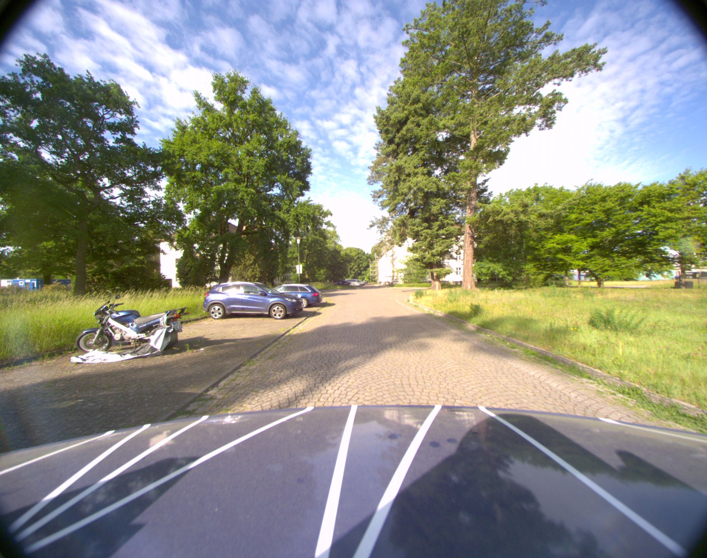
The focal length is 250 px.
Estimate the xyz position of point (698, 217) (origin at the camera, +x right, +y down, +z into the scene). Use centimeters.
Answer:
(2670, -496, 1929)

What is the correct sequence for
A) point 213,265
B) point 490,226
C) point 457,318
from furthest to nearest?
1. point 213,265
2. point 490,226
3. point 457,318

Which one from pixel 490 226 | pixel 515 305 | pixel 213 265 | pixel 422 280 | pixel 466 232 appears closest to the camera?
pixel 515 305

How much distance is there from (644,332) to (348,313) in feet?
32.6

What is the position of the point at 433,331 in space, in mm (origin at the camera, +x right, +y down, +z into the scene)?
(2550, 1637, 8109)

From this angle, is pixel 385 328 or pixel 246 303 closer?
pixel 385 328

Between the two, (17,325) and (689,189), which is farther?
(689,189)

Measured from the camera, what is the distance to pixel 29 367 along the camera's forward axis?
5009 mm

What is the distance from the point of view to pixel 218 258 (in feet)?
88.2

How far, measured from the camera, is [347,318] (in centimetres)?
1089

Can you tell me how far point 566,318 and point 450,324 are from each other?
3.64 m

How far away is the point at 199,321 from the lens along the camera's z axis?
1040 cm

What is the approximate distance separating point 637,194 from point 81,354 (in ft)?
126

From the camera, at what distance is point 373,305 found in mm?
16381

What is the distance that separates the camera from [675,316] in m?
8.28

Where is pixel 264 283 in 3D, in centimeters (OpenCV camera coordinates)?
(-2083, 31, 5710)

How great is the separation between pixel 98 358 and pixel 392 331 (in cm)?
737

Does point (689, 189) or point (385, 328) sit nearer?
point (385, 328)

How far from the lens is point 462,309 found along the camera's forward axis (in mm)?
11299

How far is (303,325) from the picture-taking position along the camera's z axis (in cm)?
990

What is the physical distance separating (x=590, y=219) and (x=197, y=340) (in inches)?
1261

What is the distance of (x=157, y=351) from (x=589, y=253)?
119ft

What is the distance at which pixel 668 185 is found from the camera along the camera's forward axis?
20.4 m
